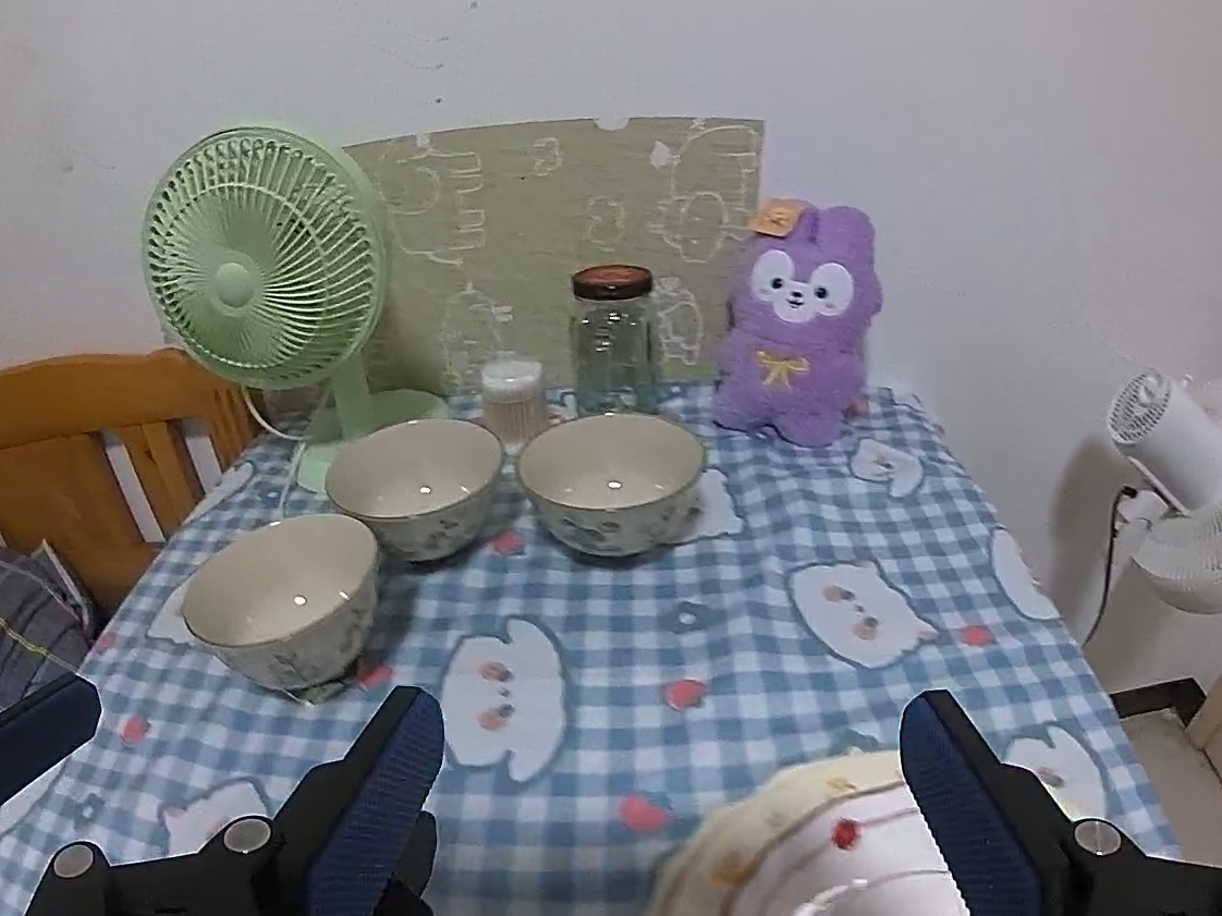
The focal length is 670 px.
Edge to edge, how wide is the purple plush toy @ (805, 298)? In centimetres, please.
12.3 cm
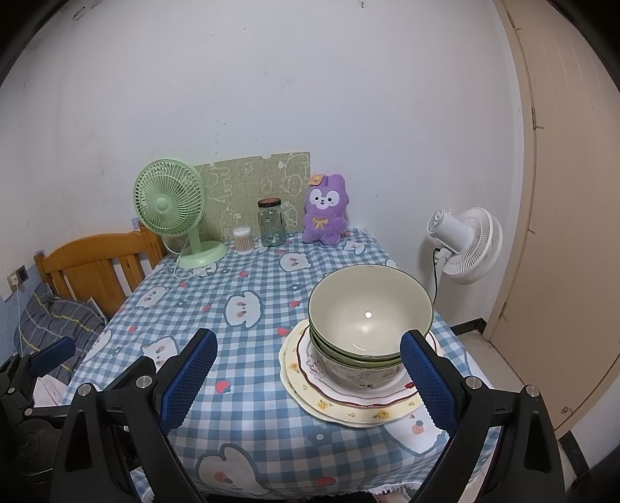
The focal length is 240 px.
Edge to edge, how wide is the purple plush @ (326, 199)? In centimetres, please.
12.1 cm
